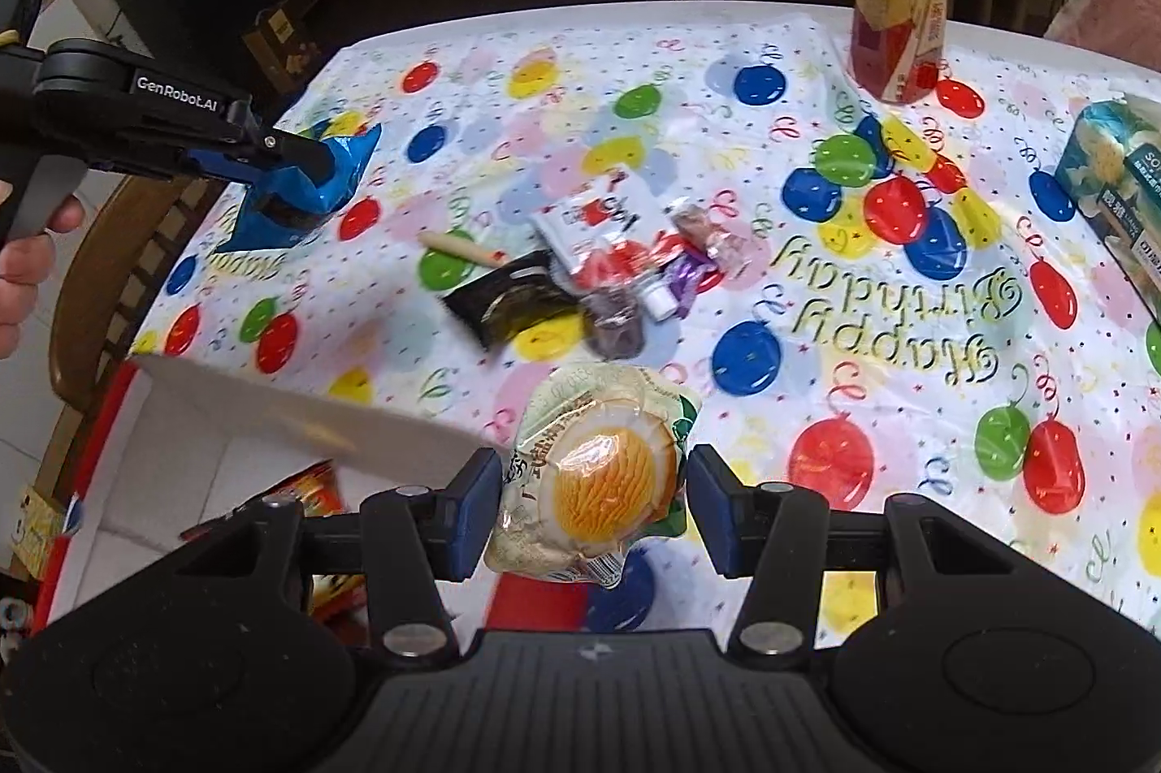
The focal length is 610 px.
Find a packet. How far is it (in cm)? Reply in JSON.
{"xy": [593, 479], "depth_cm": 13.1}
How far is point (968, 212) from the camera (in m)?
0.324
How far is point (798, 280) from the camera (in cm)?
34.0
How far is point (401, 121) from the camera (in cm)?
51.3
